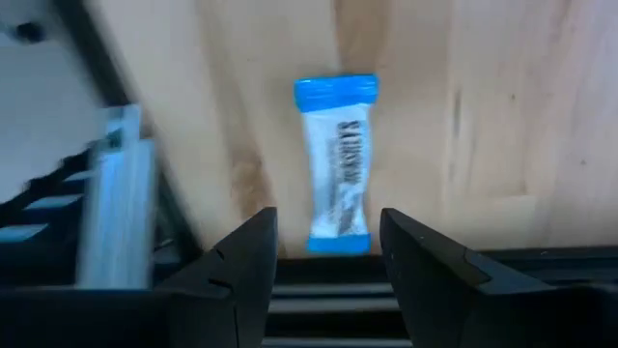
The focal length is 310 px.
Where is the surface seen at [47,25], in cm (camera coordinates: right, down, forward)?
(-11.4, -6.4, 13.7)

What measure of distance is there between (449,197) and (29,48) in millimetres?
213

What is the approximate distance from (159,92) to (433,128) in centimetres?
12.7

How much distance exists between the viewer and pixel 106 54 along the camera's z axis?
14.1 centimetres

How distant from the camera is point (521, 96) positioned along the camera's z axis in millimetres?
128

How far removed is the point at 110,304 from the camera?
0.04m

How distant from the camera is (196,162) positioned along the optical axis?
168 mm

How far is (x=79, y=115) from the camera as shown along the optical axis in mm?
161

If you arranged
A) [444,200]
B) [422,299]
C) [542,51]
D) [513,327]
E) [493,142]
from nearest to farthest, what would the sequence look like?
1. [513,327]
2. [422,299]
3. [542,51]
4. [493,142]
5. [444,200]

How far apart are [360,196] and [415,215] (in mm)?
38

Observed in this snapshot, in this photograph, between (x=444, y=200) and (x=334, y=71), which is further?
(x=444, y=200)

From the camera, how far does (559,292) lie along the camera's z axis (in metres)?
0.04

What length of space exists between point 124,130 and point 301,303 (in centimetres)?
14.5

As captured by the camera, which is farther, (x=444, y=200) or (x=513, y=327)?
(x=444, y=200)

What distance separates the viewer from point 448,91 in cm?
13.1

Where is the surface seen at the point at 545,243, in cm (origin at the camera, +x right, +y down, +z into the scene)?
(12.8, 3.8, 16.8)

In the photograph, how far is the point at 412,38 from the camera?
0.12m

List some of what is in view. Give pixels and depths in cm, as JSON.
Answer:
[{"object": "blue-and-white wrapped candy bar", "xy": [336, 162], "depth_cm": 14.2}]
